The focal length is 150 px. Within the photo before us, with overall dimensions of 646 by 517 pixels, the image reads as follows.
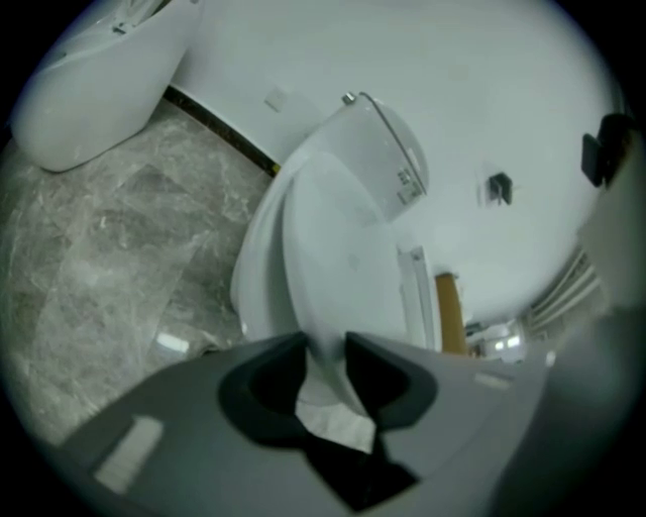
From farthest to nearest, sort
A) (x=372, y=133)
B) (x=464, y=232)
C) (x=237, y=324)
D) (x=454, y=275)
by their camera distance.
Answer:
(x=454, y=275)
(x=464, y=232)
(x=237, y=324)
(x=372, y=133)

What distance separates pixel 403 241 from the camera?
1038 mm

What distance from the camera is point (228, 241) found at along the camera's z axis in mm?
533

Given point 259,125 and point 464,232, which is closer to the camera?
point 259,125

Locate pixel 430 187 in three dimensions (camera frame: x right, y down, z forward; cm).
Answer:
(56.4, -38.9, 67.0)

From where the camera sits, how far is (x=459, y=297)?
1308mm

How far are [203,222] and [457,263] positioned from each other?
174.5cm

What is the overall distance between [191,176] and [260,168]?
38.1cm

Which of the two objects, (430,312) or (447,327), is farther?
(447,327)

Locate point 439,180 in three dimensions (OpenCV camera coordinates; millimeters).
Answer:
(594, -414, 623)

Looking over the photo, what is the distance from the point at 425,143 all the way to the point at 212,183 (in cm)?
95.3

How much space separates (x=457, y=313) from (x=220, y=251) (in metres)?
1.647

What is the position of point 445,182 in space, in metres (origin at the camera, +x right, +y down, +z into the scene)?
(0.633, -0.409, 0.621)

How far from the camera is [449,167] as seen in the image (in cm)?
55.4

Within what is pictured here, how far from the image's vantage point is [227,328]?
0.448 meters

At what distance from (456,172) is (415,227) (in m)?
0.425

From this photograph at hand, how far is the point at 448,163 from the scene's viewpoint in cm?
54.0

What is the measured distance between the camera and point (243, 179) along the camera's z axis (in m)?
0.650

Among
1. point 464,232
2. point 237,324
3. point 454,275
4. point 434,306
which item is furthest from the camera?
point 454,275

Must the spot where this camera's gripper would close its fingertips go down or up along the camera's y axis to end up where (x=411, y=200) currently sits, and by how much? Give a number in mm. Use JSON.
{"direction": "up", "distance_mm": 255}

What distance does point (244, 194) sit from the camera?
63.6cm

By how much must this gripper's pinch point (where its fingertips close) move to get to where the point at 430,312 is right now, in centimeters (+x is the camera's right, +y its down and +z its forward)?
(51.5, 20.5, 53.3)

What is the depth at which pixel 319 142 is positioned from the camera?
1.100 feet

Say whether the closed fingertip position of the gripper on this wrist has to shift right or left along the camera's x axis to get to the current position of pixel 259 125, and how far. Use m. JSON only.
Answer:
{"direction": "left", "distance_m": 0.318}

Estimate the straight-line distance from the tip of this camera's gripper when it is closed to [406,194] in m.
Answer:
0.502

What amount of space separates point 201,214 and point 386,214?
0.686 metres

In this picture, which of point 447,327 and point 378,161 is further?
point 447,327
